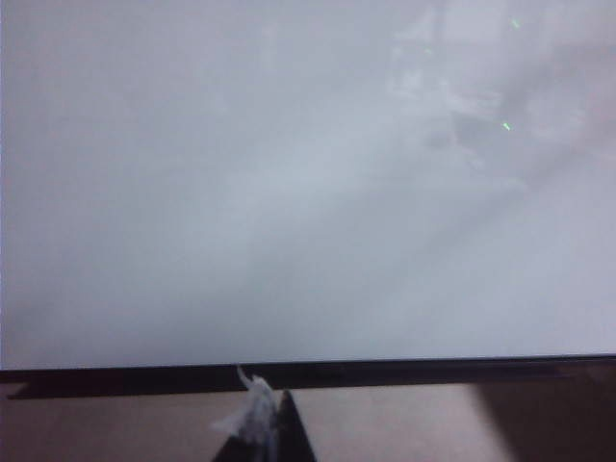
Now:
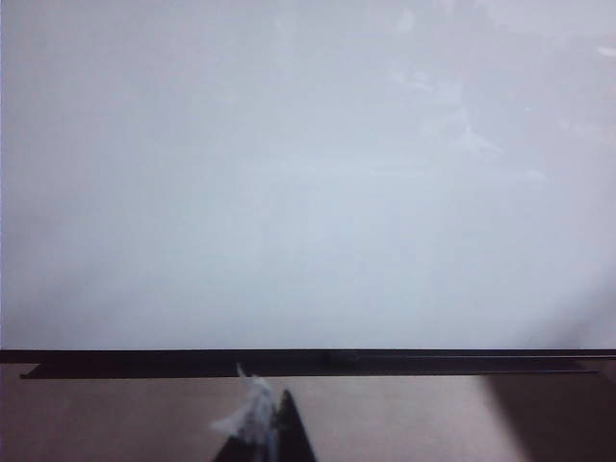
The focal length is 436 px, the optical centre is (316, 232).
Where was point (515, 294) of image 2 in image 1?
[496, 298]
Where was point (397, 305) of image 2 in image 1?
[383, 312]
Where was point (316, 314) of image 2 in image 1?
[303, 323]
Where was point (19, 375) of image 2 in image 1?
[6, 396]
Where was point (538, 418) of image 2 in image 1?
[522, 419]
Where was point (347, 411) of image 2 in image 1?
[337, 419]
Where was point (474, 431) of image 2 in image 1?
[461, 434]
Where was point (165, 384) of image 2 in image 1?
[152, 397]
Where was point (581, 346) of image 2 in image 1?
[561, 348]
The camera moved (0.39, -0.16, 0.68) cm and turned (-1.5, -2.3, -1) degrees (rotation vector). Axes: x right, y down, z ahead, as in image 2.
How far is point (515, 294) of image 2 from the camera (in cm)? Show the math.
Match in image 1: (496, 298)
Lens distortion: small
With the camera's turn undone = (496, 298) rotated by (1.5, 2.3, 1) degrees = (515, 291)
Disparity in y = 291 - 294 = -3 px, too small to triangulate
Depth by eye ≈ 46.0 cm
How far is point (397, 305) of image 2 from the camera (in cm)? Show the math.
Match in image 1: (383, 312)
Lens distortion: small
With the camera's turn undone = (383, 312) rotated by (1.5, 2.3, 1) degrees = (399, 302)
Disparity in y = 302 - 305 = -3 px, too small to triangulate
Depth by eye ≈ 44.7 cm
